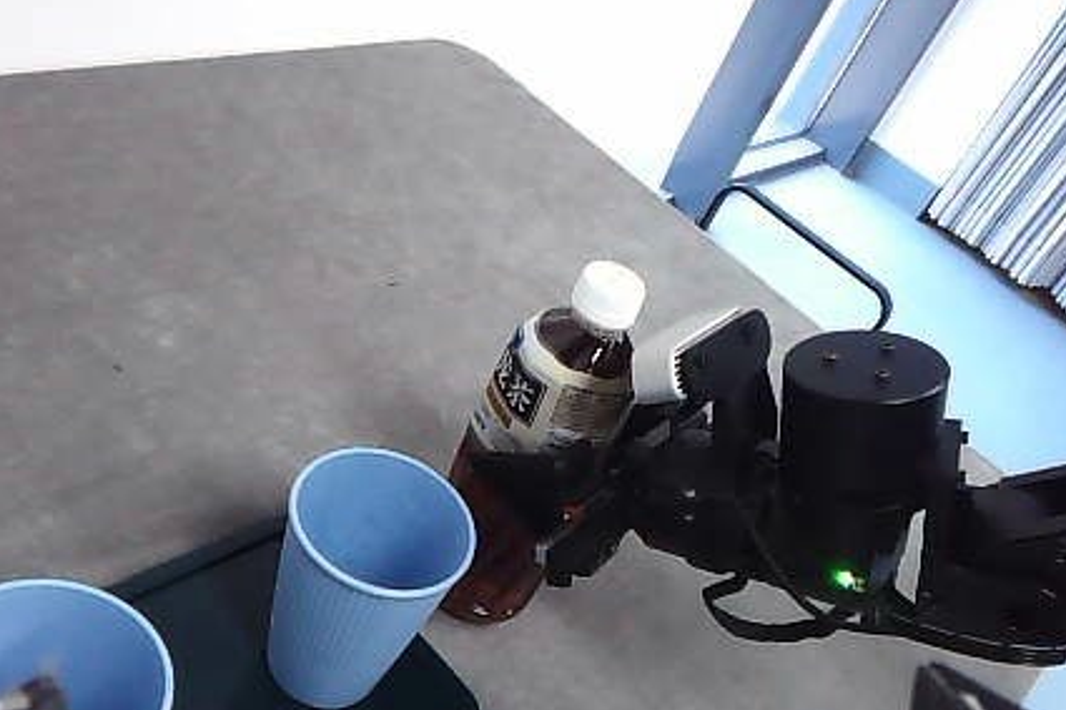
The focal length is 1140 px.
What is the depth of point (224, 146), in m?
0.89
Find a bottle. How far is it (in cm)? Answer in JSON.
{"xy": [555, 392], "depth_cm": 53.1}
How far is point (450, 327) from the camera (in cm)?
83.4
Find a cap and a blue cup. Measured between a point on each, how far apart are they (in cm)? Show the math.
Cap: at (610, 292), depth ≈ 51.4 cm
Blue cup: at (382, 530), depth ≈ 55.0 cm
Difference in the image plane ≈ 15.4 cm
Depth difference = 55.0 − 51.4 = 3.6 cm
Distance = √(difference in the image plane² + depth difference²) = √(15.4² + 3.6²) = 15.8 cm
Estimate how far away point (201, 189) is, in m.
0.84
